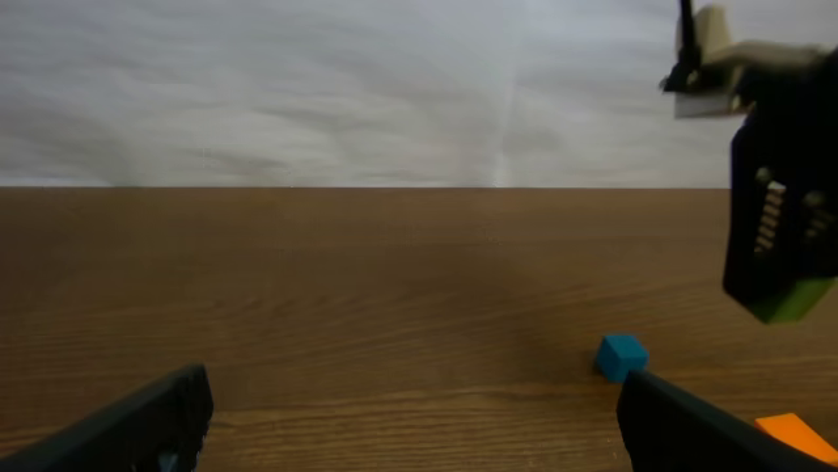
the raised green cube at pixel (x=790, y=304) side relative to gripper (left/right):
right
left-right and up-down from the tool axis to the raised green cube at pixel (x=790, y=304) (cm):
right: 17.5, down: 4.4
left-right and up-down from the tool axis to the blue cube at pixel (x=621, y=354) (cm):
right: 15.3, down: 15.5
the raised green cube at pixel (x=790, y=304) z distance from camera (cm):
20.1
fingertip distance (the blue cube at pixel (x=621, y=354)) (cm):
29.1
